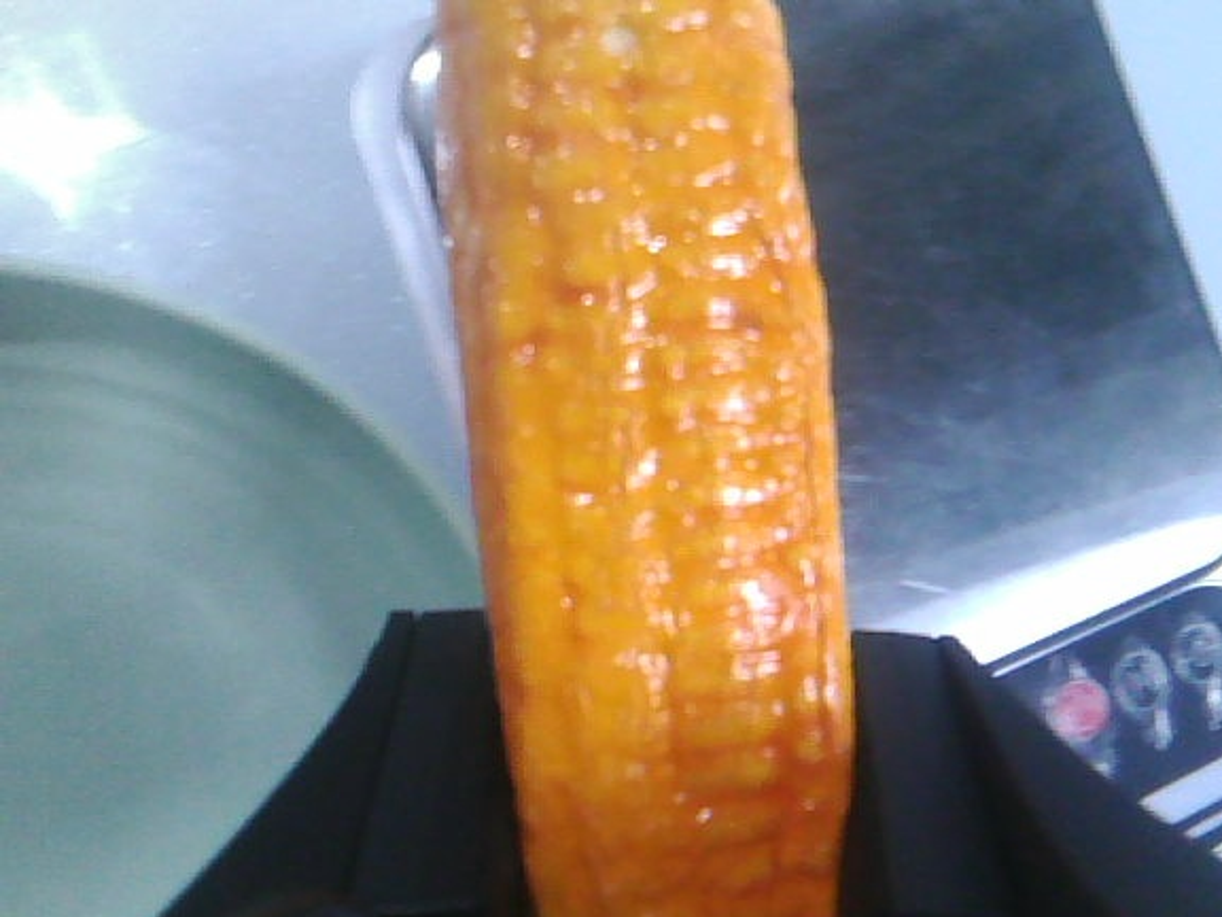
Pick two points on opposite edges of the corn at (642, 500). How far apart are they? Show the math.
True size ~ 3.3 cm
Edge pixels: (479, 518), (836, 480)
Size in the image = sqrt((836 - 479)**2 + (518 - 480)**2) = 359 px
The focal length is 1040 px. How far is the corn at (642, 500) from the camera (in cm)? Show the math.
Depth = focal length * true size / size in the image = 1040 * 3.3 / 359 = 9.6 cm
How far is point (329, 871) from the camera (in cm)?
7.8
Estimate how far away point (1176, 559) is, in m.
0.199
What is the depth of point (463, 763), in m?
0.090
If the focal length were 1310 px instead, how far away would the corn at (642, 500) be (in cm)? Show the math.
Depth = focal length * true size / size in the image = 1310 * 3.3 / 359 = 12.0 cm
